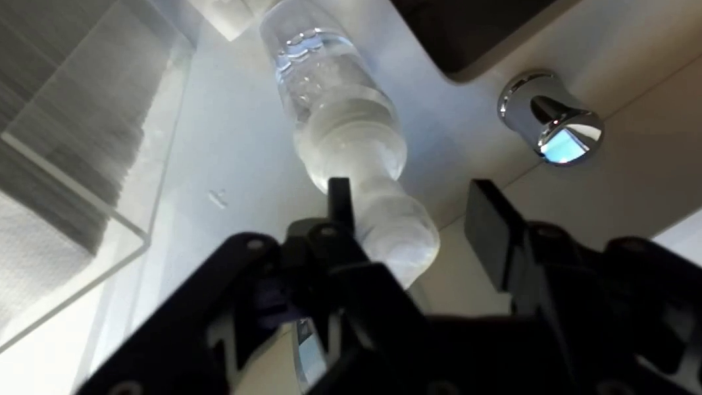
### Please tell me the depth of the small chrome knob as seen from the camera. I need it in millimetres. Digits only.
292

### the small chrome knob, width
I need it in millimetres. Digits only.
39

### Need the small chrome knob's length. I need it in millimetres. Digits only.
70

